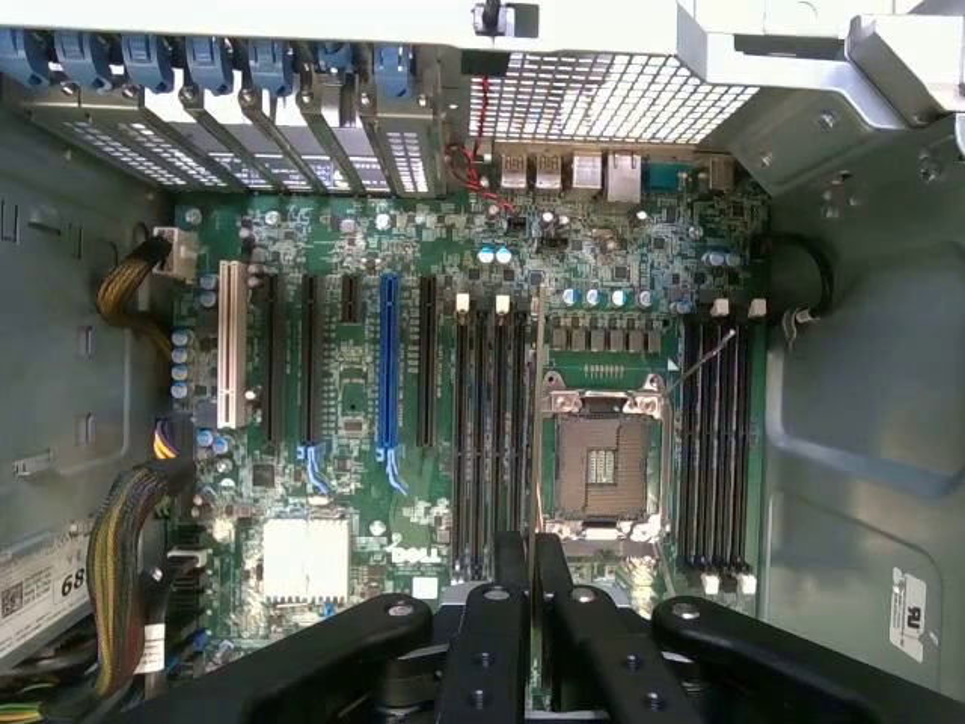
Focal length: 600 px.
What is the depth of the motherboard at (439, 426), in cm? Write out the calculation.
True span ≈ 31.1 cm
Edge pixels: (191, 431), (761, 420)
Apparent span = √((761 − 191)² + (431 − 420)²) = 570 px
Depth = focal length × true span ÷ apparent span = 600 × 31.1 ÷ 570 = 32.7 cm
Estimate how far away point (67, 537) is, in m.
0.247
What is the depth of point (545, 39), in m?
0.171
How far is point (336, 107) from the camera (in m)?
0.216
